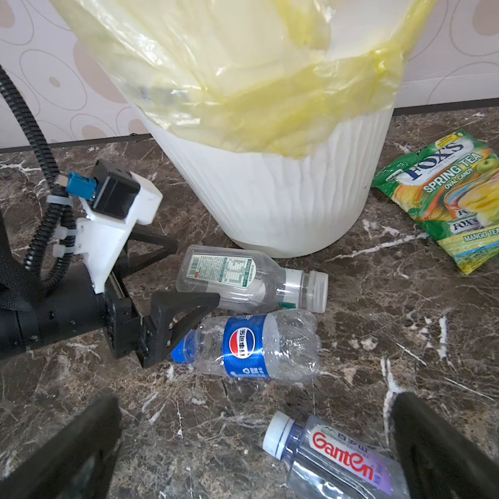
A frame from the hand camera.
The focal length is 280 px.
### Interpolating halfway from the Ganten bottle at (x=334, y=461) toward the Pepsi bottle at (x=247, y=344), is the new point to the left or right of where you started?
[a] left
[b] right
a

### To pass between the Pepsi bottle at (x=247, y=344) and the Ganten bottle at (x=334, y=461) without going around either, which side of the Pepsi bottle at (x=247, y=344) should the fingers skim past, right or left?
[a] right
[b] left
a

